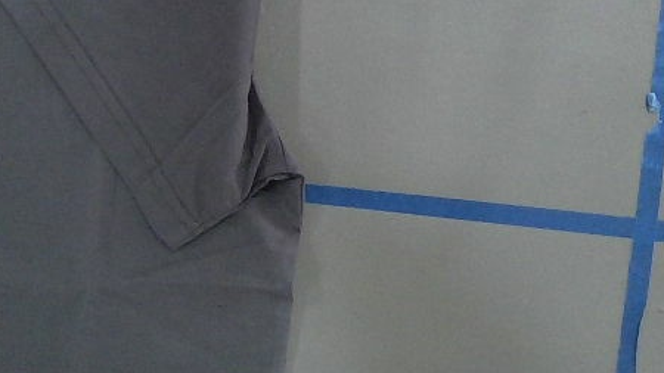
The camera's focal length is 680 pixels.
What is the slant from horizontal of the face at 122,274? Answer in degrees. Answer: 1 deg
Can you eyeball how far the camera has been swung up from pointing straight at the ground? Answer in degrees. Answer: 9 deg
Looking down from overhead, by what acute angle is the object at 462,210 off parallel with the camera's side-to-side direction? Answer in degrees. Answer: 5 deg
